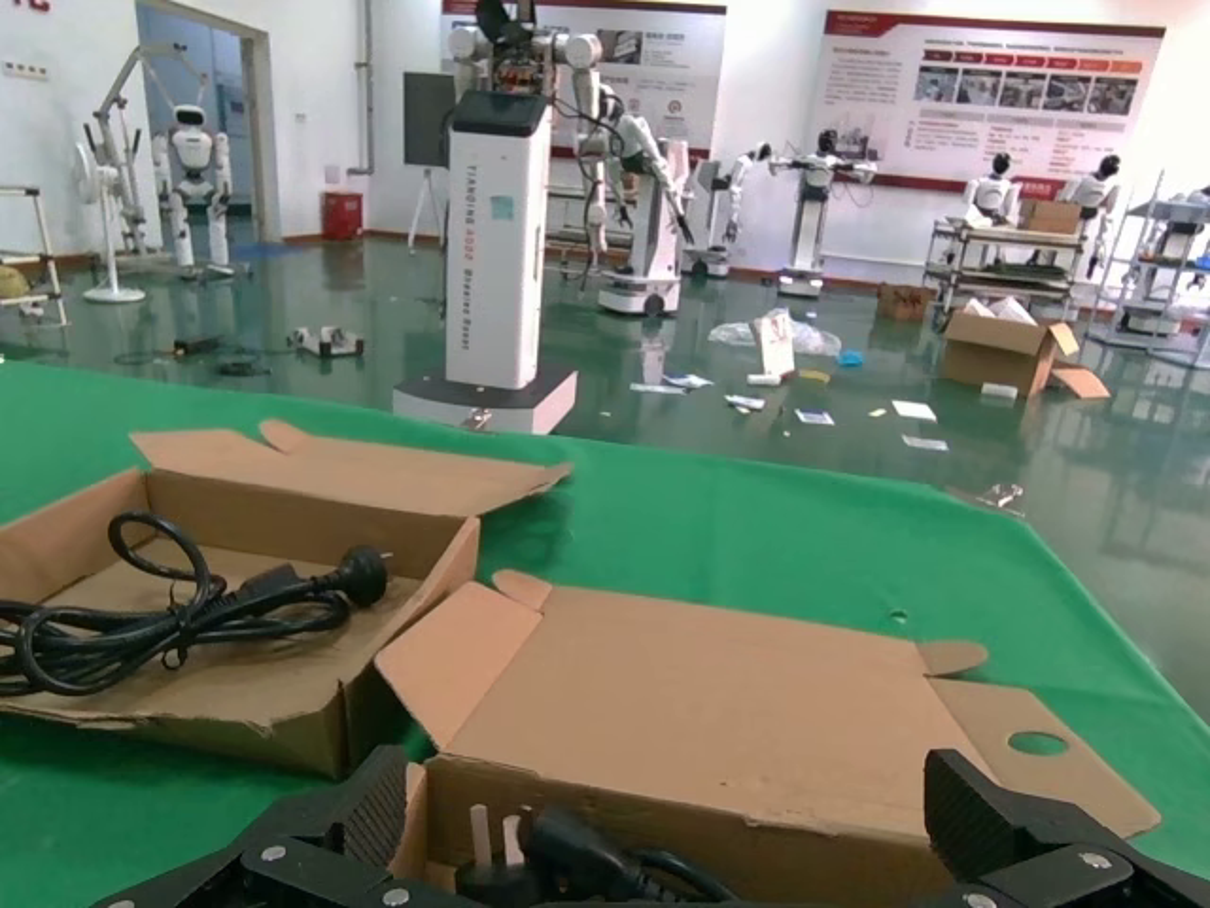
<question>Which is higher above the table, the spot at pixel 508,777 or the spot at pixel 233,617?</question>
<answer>The spot at pixel 508,777 is higher.</answer>
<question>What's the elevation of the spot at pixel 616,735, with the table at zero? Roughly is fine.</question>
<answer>It's 0.04 m up.</answer>
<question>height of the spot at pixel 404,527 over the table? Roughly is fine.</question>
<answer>Its height is 0.04 m.</answer>
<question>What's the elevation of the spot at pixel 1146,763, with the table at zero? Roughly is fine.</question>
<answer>It's 0.00 m up.</answer>
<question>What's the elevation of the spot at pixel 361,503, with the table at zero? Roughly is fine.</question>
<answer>Its height is 0.05 m.</answer>
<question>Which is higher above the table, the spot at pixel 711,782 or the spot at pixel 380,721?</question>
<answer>It's the spot at pixel 711,782.</answer>
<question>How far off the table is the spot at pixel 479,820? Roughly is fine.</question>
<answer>It's 0.04 m up.</answer>
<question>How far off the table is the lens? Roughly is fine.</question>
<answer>The camera is at 0.27 m.</answer>
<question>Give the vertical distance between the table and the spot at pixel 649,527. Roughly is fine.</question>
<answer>It's 0.00 m up.</answer>
